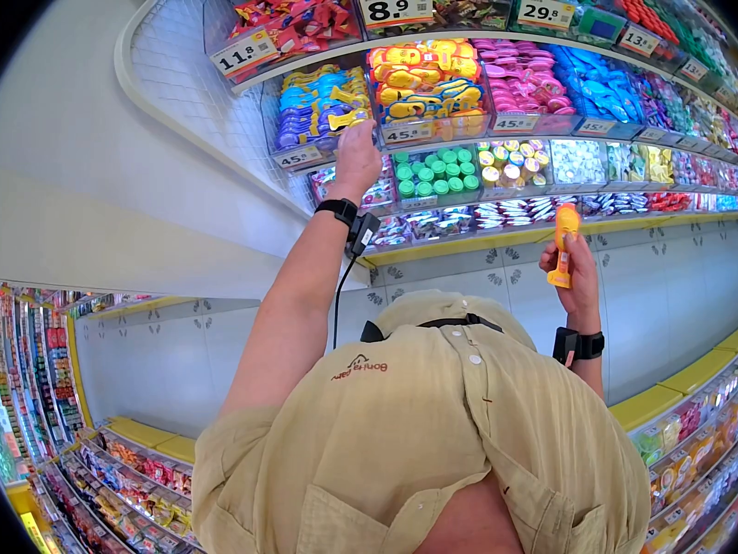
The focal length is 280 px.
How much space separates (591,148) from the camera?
1.968 ft

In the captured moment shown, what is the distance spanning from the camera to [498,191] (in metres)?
0.68

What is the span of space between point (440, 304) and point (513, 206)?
0.67m

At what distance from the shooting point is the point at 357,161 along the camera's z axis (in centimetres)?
42.1

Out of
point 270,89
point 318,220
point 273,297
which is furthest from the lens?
point 270,89

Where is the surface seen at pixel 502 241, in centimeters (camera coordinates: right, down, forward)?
(67.8, -18.6, 133.4)

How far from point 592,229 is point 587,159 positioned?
88.1cm

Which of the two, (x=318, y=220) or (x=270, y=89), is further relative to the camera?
(x=270, y=89)

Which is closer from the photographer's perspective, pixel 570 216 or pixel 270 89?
pixel 570 216

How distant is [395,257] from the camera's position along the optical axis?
1.39 metres

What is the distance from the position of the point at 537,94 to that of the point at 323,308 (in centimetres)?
56.2

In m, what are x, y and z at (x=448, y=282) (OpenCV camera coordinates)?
(0.409, 0.028, 1.436)

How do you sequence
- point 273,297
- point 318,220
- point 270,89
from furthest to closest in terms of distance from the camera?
point 270,89 > point 318,220 > point 273,297

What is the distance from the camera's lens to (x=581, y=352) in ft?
1.00

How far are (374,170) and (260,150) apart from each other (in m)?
0.23

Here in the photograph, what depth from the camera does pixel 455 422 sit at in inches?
6.30

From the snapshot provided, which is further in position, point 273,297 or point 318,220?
point 318,220

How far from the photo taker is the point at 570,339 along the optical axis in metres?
0.30

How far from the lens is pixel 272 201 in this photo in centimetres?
49.5

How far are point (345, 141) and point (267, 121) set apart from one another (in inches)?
7.83

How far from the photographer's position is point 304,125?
20.27 inches

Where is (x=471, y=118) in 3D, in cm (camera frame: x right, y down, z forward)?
(18.8, -29.9, 44.7)

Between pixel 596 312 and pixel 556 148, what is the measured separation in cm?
57.9
